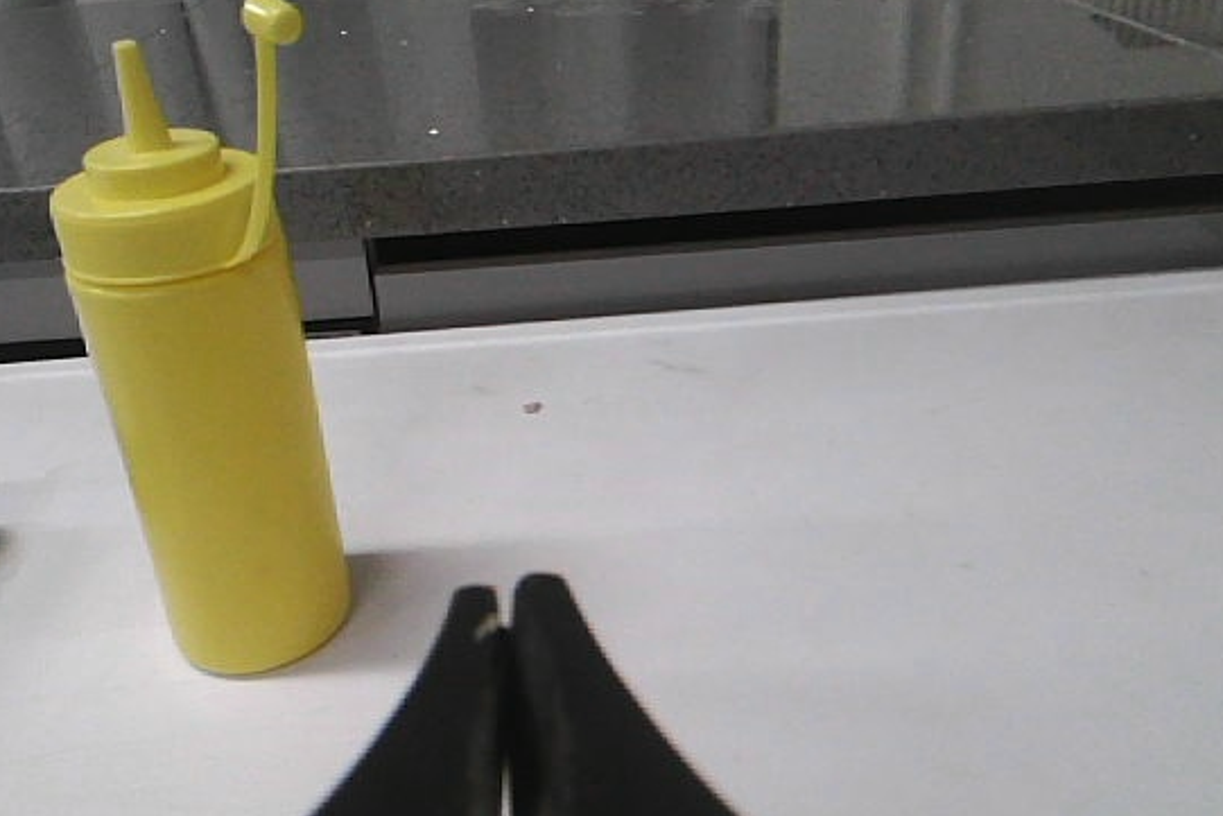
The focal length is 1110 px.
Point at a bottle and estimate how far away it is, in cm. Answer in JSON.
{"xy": [166, 222], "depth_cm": 30.1}
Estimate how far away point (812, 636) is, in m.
0.37
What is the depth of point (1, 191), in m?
0.56
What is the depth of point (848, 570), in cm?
39.7
